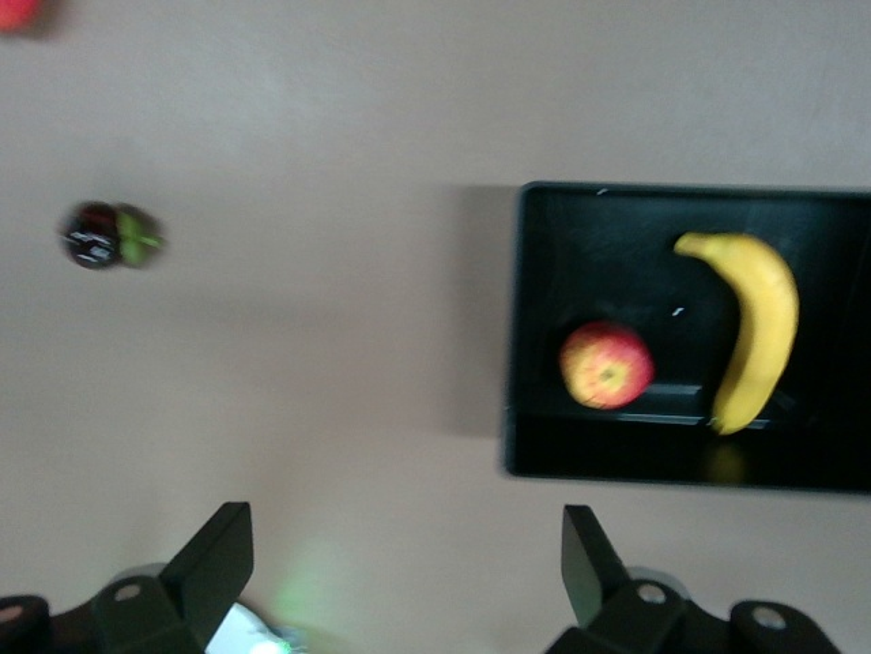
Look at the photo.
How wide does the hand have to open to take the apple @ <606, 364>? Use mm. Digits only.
73
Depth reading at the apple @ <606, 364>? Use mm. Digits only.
442
